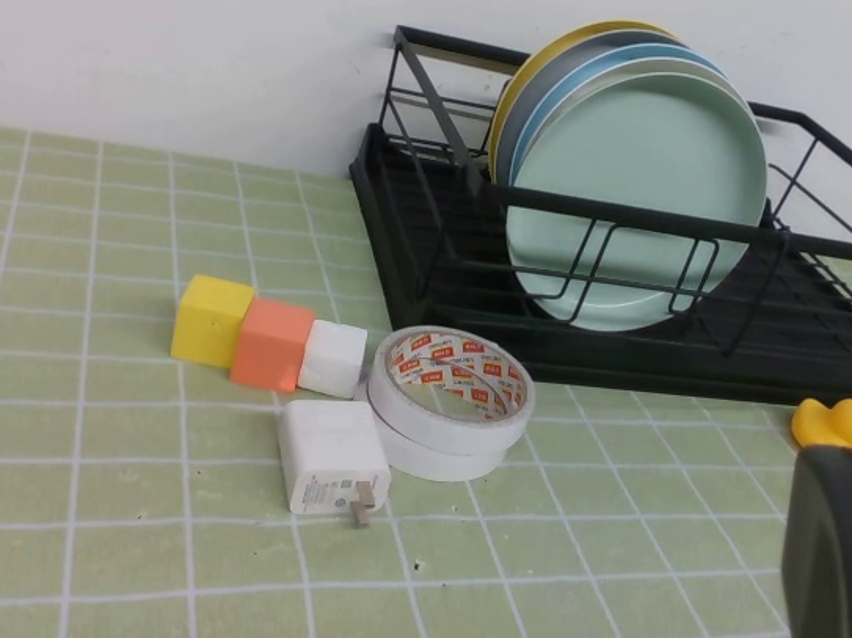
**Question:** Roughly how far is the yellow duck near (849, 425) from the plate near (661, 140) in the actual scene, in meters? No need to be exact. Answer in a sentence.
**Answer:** The vector from the yellow duck near (849, 425) to the plate near (661, 140) has a length of 0.23 m.

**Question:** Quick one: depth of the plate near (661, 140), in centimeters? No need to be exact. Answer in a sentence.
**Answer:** The plate near (661, 140) lies at roughly 68 cm from the camera.

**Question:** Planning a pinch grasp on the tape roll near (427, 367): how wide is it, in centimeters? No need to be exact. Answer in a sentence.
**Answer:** The breadth of the tape roll near (427, 367) is about 9 cm.

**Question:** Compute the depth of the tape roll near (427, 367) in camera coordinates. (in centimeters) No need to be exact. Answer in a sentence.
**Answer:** In camera coordinates, the tape roll near (427, 367) has a depth of 57 cm.

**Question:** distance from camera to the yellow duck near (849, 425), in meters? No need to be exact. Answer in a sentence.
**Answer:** The camera sees the yellow duck near (849, 425) at a depth of 0.62 m.

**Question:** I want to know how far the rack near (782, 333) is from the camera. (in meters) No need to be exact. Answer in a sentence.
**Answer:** The distance from the camera to the rack near (782, 333) is 0.75 m.

